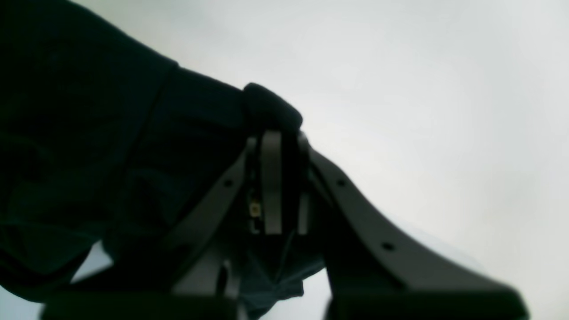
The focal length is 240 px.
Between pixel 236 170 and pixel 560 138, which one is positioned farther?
pixel 560 138

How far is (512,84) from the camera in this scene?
40.6 cm

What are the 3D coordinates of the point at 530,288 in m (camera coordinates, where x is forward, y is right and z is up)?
(0.637, 0.657, -0.343)

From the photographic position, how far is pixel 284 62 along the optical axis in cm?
50.0

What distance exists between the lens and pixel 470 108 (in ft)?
1.47

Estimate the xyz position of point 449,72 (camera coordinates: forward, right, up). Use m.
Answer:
(0.423, 0.289, 0.154)

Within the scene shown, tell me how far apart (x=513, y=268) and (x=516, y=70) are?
0.54 meters

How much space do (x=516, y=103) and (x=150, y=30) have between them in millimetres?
739

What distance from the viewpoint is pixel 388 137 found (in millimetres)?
541

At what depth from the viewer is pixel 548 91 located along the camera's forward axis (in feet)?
1.30

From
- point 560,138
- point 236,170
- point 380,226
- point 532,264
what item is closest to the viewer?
point 380,226

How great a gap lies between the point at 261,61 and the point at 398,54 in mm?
266

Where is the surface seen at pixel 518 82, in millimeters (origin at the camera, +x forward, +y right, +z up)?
(402, 393, 129)

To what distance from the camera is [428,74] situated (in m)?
0.43

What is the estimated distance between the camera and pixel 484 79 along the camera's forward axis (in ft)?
1.36

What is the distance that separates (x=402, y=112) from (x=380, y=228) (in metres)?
0.50

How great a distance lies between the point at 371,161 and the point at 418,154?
10.4 cm

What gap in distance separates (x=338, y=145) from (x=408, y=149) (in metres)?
0.15

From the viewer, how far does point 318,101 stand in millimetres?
539

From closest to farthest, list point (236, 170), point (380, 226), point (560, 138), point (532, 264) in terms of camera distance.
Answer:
point (380, 226) → point (236, 170) → point (560, 138) → point (532, 264)

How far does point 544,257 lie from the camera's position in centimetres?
58.2

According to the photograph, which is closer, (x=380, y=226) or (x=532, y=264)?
(x=380, y=226)

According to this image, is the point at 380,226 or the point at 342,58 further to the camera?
the point at 342,58
